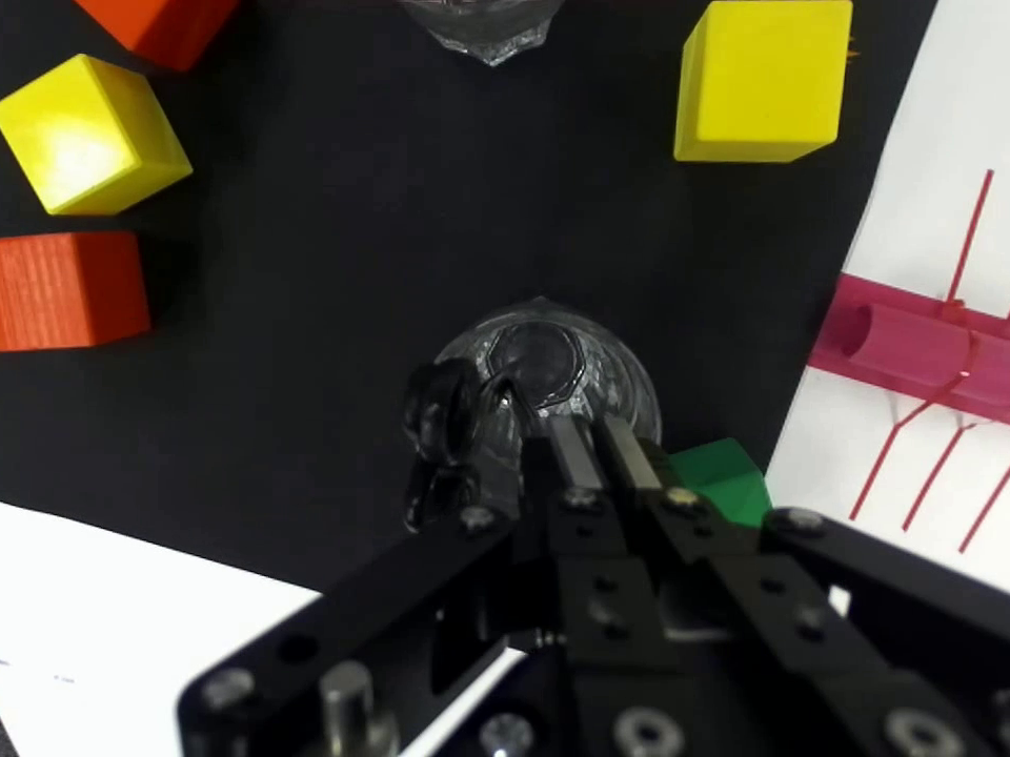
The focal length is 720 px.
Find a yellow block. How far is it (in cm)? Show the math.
Position in the image: (85, 127)
Opposite edges: (25, 173), (157, 101)
Apparent span = sqrt((157 - 25)^2 + (173 - 101)^2) = 150 px
Actual span ≈ 6.6 cm
Distance = focal length * actual span / apparent span = 720 * 6.6 / 150 = 31.7 cm
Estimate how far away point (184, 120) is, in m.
0.34
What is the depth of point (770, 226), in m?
0.32
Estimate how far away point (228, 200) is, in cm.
34.9
